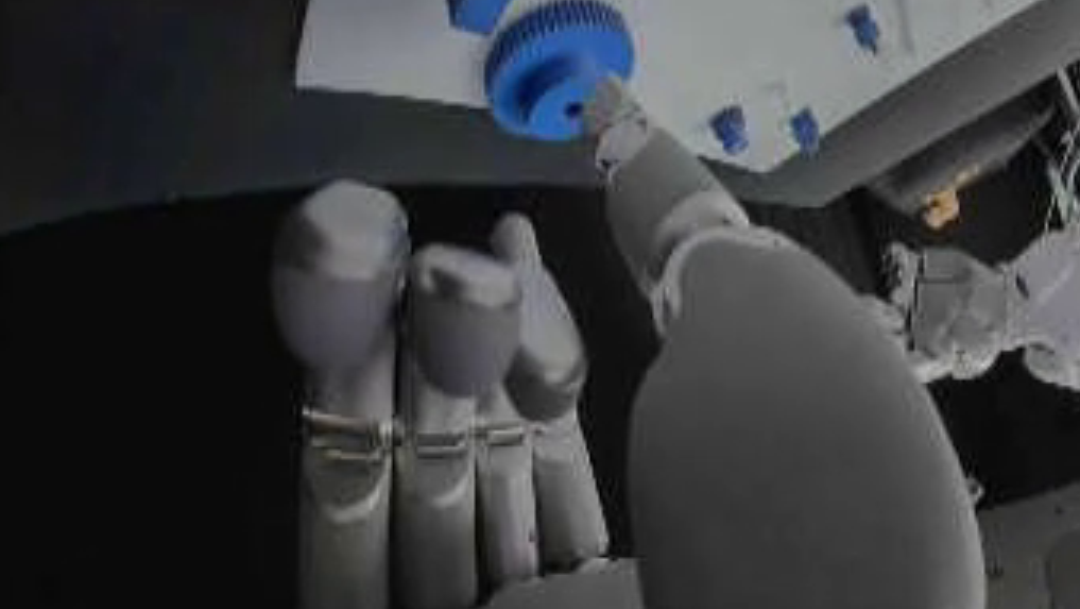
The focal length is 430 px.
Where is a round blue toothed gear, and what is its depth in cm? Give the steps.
Pixel: (543, 65)
Edge pixels: (503, 127), (606, 5)
Apparent size = √((606 - 503)² + (127 - 5)²) = 160 px
True size ≈ 5.4 cm
Depth = focal length · true size / apparent size = 430 · 5.4 / 160 = 14.5 cm
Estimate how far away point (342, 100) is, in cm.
14.4
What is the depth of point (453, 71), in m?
0.147
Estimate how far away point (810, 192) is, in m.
0.584
